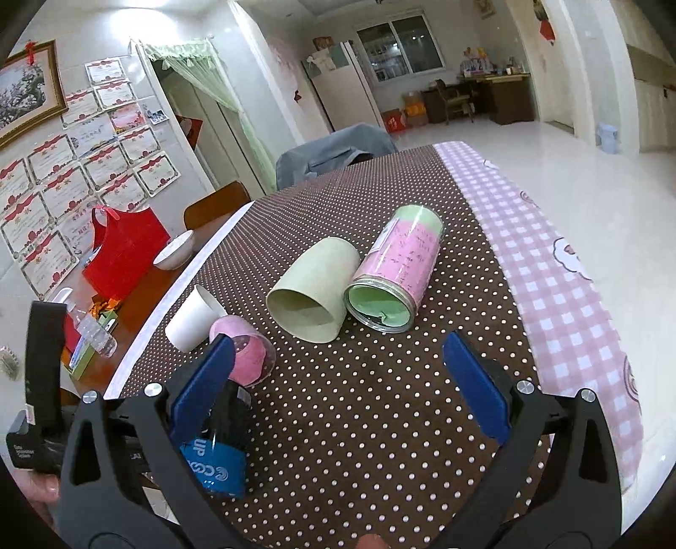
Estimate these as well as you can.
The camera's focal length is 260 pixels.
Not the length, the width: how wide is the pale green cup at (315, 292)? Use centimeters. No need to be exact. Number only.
7
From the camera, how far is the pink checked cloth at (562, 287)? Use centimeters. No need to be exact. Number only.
18
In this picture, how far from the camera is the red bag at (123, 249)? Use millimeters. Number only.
762
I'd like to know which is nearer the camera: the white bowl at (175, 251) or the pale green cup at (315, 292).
pale green cup
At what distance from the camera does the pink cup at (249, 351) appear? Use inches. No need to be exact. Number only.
10
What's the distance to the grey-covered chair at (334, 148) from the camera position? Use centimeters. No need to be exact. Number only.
96
